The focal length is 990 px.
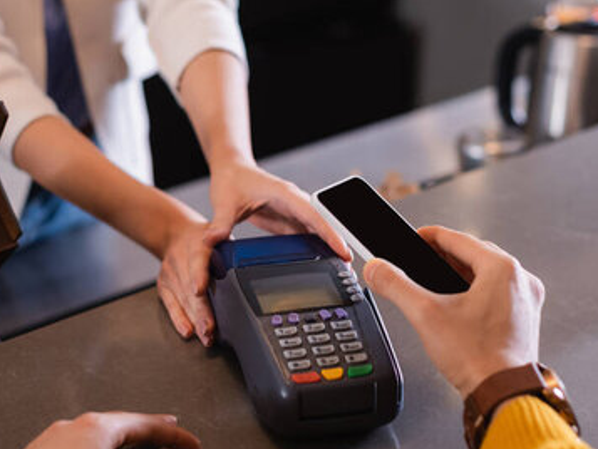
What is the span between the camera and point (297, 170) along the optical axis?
153cm

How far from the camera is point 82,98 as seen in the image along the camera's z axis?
144 cm

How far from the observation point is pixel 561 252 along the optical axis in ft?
3.23

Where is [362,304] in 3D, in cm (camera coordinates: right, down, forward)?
(5, 6, 77)

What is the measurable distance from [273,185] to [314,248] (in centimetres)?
15

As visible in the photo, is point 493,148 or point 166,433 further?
point 493,148

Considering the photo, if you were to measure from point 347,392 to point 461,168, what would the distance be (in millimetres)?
938

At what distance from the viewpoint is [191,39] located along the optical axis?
1246mm

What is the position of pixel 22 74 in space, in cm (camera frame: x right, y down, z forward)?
(-33, -18, 116)

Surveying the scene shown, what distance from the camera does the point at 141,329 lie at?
872 mm

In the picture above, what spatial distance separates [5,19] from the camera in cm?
130

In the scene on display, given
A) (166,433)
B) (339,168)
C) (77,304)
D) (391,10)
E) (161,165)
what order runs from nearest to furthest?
(166,433) < (77,304) < (339,168) < (161,165) < (391,10)

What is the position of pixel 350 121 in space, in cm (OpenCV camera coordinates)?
(18, -36, 351)

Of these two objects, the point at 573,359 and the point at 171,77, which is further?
the point at 171,77

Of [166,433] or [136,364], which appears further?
[136,364]

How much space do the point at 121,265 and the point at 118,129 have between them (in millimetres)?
343

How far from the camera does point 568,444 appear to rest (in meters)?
0.61

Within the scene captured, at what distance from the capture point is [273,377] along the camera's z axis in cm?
70

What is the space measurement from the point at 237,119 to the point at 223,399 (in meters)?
0.48

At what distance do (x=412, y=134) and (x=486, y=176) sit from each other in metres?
0.56

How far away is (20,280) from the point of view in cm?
119

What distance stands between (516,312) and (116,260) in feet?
2.13

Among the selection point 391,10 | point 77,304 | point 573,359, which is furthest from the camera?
point 391,10
